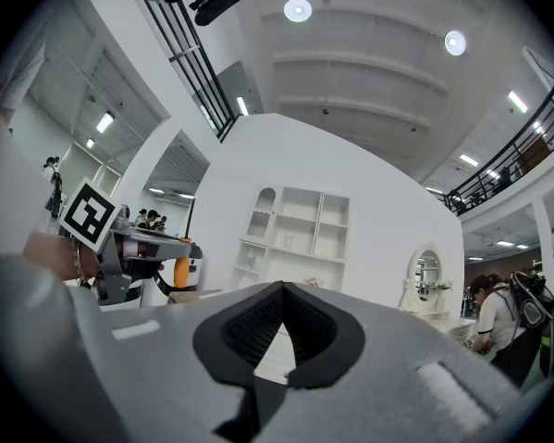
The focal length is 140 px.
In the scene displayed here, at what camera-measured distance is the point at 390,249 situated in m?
1.188

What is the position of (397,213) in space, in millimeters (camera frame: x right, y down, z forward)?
(1364, -84, 1280)

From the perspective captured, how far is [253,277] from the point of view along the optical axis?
1.364 m

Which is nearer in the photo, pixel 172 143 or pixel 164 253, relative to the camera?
pixel 164 253

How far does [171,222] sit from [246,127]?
172.43 inches

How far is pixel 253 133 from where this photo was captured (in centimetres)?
208.7

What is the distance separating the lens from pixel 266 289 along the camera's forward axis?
0.097 metres

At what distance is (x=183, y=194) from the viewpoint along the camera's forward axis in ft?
13.762

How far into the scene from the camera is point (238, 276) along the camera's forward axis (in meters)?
1.299

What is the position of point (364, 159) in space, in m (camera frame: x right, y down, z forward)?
(1.168, -0.823, 1.567)

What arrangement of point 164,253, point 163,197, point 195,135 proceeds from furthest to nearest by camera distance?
point 163,197
point 195,135
point 164,253

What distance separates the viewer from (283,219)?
1.395 metres

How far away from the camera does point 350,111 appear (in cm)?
327.6

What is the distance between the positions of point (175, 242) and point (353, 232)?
4.838 feet

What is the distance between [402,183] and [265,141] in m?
2.021

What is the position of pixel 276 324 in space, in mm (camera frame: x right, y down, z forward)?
(-1, 82, 98)

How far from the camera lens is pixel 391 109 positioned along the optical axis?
106.72 inches

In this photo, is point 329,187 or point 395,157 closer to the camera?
point 329,187

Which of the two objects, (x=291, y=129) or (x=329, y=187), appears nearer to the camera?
(x=329, y=187)

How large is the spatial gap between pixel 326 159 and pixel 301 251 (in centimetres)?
121.1

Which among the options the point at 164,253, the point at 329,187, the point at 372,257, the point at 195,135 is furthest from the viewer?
the point at 195,135

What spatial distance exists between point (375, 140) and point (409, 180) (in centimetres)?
319.4

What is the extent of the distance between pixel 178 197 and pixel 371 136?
6797 millimetres
